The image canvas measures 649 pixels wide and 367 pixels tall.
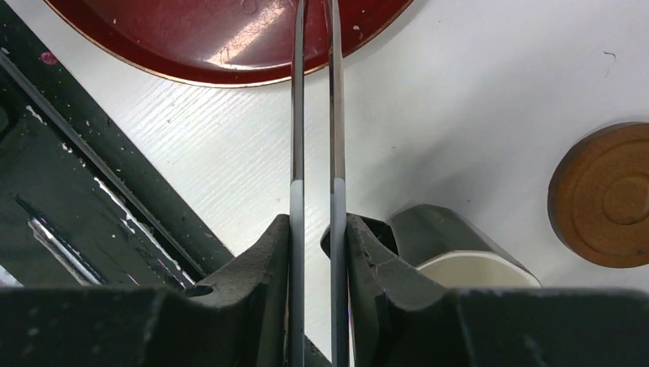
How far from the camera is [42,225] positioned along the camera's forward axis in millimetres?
283

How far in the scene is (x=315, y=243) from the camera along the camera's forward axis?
0.288 m

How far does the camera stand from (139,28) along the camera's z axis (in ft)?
0.814

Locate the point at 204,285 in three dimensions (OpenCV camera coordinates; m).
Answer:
(-0.026, 0.022, 0.080)

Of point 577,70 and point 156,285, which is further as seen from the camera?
point 156,285

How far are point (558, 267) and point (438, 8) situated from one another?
0.218 metres

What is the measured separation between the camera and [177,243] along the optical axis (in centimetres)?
29.3

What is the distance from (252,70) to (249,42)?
0.019 m

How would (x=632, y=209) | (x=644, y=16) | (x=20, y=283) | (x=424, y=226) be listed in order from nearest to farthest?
(x=424, y=226), (x=644, y=16), (x=632, y=209), (x=20, y=283)

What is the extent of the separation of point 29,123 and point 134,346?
317mm

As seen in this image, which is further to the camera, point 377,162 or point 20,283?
point 20,283

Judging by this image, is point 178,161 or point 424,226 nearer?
point 424,226

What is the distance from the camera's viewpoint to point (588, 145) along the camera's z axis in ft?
0.833

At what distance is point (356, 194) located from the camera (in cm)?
27.7

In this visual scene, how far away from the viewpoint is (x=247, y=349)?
0.206ft

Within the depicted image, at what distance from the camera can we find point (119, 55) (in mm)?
231

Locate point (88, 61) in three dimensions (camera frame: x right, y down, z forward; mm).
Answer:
(-170, -88, 258)

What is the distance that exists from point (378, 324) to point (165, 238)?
26.6 centimetres

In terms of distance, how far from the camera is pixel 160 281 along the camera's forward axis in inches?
11.68

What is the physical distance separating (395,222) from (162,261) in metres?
0.188

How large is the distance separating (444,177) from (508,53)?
0.315 feet

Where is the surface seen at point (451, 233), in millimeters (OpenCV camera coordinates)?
(67, 26, 192)

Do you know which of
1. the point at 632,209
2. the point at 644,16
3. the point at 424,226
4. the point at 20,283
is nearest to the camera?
the point at 424,226
